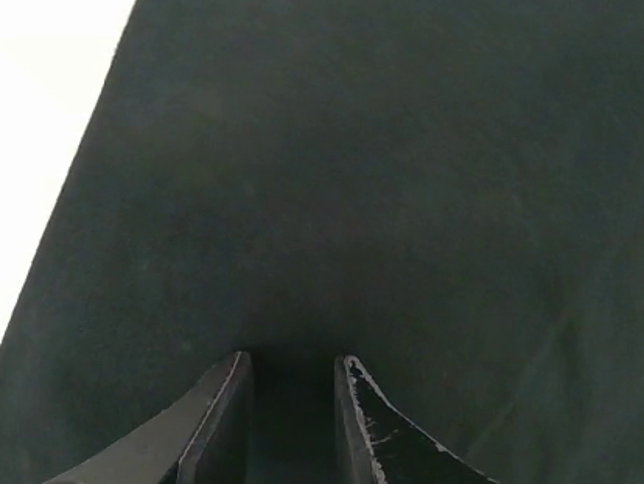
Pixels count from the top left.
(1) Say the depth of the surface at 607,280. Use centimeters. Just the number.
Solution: 15.3
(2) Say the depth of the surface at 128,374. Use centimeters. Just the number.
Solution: 14.5
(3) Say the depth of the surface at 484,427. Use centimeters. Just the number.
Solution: 15.7
